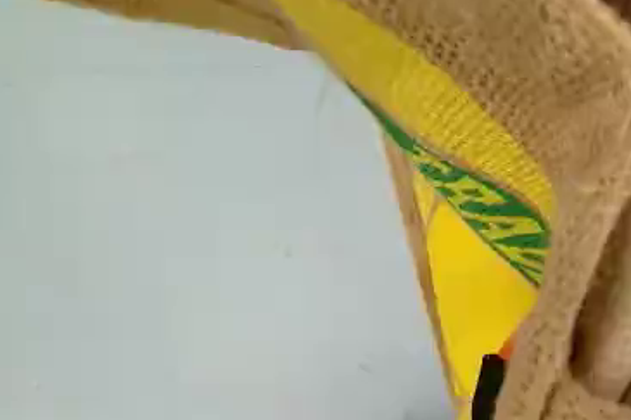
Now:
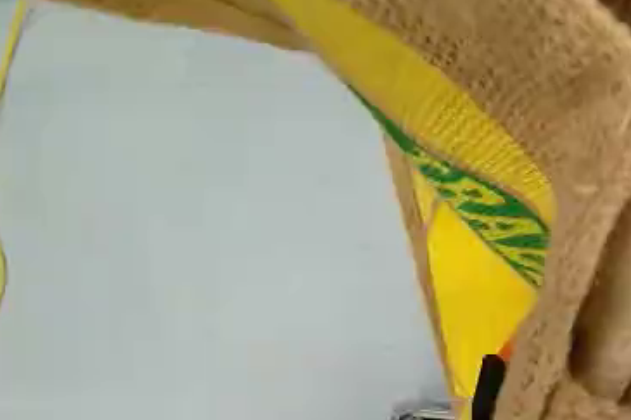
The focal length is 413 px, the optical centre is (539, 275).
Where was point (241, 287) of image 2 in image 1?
[196, 300]
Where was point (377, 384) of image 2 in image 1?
[355, 409]
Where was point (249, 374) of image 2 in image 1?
[209, 397]
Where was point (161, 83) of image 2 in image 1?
[100, 64]
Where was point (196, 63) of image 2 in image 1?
[138, 39]
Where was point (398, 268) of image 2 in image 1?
[376, 278]
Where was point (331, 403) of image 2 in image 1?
out of view
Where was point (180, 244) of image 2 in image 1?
[126, 250]
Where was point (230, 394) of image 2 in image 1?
out of view
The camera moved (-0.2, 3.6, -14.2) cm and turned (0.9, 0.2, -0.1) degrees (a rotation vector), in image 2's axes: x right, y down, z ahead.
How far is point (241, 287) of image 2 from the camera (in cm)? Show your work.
In image 1: (196, 300)
Lens distortion: small
Without the rotation = (196, 300) rotated by (-0.9, -0.2, 0.1) degrees = (193, 306)
Shift in x = 193 - 241 = -48 px
Pixels from centre = 193 - 539 = -346 px
Depth = (focal length × move right - pixels from centre × move ahead) / shift = (413 × (-0.2) - (-346) × (-14.2)) / (-48) = (-82.6 - 4913.2) / (-48) = -4995.8 / (-48) = 104.1 cm
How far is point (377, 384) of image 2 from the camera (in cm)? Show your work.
In image 1: (355, 409)
Lens distortion: small
Without the rotation = (355, 409) rotated by (-0.9, -0.2, 0.1) degrees = (352, 416)
Shift in y = 416 - 384 = 32 px
Pixels from centre = 416 - 275 = 141 px
Depth = (focal length × move down - pixels from centre × move ahead) / shift = (413 × 3.6 - 141 × (-14.2)) / 32 = (1486.8 - (-2002.2)) / 32 = 3489 / 32 = 109.0 cm
